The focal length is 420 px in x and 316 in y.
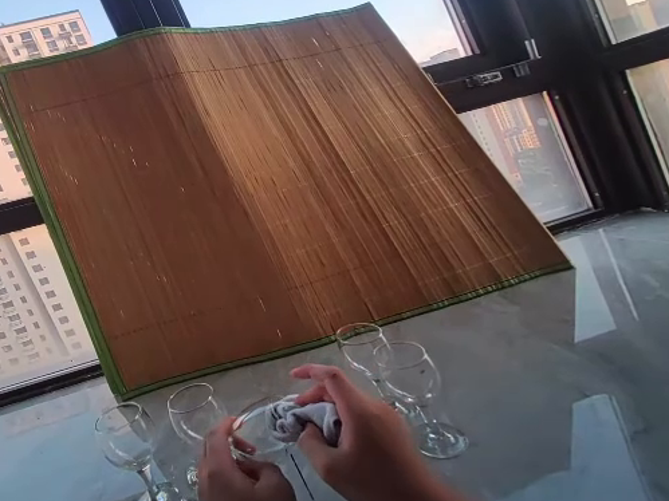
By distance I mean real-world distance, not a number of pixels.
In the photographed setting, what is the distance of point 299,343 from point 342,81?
2.219ft

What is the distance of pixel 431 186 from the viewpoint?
878 millimetres

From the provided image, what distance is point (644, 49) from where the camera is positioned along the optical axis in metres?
1.001

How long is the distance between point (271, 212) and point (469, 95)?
1.896 feet

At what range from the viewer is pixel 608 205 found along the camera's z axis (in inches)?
48.51

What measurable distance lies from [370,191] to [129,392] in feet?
2.082

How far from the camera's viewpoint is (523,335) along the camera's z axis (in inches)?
29.15

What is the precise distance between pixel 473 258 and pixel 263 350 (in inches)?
17.49

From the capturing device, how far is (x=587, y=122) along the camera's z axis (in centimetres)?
110.3

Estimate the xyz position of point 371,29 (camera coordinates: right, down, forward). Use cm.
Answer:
(9.1, -63.8, 87.5)

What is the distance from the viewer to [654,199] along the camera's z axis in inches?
46.81

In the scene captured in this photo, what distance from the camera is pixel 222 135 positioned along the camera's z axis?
2.313 feet

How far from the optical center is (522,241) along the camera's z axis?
92.4 centimetres

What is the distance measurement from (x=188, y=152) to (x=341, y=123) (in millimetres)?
323

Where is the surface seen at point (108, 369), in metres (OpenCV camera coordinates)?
(-0.388, 0.279, 0.704)

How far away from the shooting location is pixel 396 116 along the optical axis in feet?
2.862

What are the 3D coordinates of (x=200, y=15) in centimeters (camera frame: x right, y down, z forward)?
(-36.2, -90.4, 102.5)
